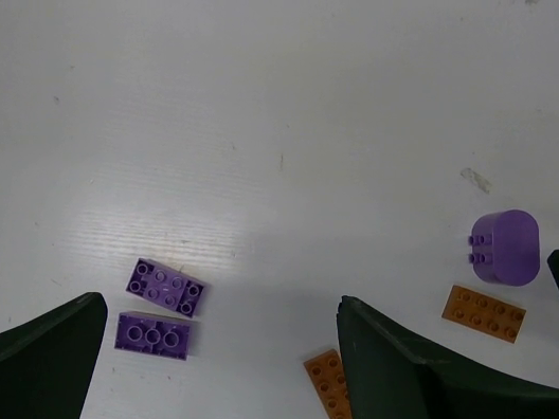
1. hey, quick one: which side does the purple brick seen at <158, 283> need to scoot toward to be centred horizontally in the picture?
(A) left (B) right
B
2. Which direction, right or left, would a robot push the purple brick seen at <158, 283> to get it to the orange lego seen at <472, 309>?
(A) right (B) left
A
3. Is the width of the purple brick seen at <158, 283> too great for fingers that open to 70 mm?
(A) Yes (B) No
B
